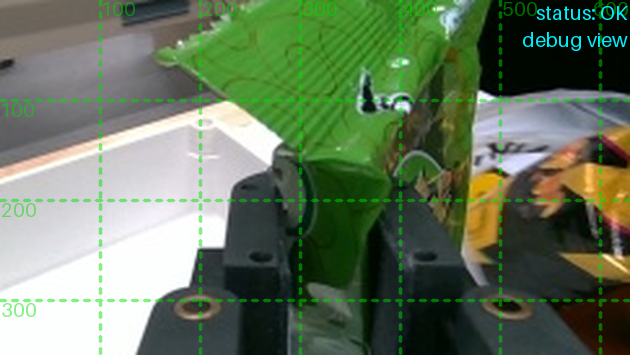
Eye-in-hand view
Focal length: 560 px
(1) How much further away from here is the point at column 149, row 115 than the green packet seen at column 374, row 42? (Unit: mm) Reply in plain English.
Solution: The point at column 149, row 115 is farther by 1720mm.
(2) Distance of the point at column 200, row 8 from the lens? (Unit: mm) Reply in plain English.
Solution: It's roughly 1660mm from the lens.
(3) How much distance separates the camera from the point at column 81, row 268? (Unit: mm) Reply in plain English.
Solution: Somewhere near 382mm.
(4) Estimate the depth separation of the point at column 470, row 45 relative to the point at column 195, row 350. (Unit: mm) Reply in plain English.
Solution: By about 74mm.
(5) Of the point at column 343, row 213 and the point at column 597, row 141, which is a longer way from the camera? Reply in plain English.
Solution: That would be the point at column 597, row 141.
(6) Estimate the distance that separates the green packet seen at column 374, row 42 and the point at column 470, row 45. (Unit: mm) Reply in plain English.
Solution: Around 48mm.
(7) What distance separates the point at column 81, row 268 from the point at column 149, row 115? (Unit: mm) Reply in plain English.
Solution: Roughly 1509mm.
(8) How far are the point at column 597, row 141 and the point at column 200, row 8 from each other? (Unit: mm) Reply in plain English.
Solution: My estimate is 1538mm.
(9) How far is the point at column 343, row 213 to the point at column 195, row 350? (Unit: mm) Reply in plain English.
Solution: Approximately 30mm.
